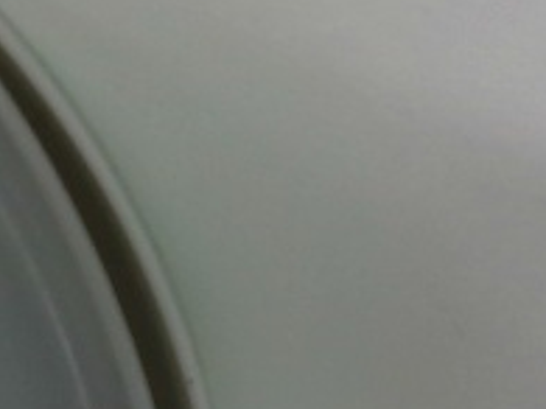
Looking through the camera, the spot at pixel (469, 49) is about 6 in away.
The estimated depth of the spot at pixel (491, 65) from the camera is 6 in.
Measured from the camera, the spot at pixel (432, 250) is 6 in away.
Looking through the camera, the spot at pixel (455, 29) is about 6 in away.
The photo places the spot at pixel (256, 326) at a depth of 6 in.
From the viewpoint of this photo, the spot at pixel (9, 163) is 5 in away.
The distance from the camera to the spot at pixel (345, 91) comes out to 6 in.
